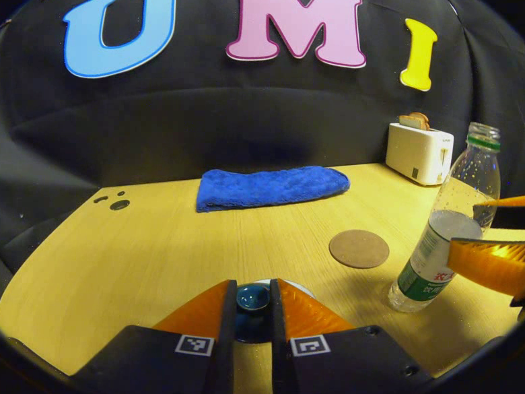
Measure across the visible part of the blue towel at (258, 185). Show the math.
True size ≈ 35.0 cm
Endpoints: (197, 191), (348, 178)
Size in the image = sqrt((348 - 197)^2 + (191 - 178)^2) = 152 px
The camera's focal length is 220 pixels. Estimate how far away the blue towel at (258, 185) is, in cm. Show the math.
Distance from the camera = focal length * true size / size in the image = 220 * 35.0 / 152 = 50.7 cm
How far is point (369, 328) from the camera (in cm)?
6.4
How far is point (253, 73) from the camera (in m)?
0.442
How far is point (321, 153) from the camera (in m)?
0.595
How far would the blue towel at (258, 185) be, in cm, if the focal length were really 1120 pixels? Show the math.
Distance from the camera = focal length * true size / size in the image = 1120 * 35.0 / 152 = 257.9 cm
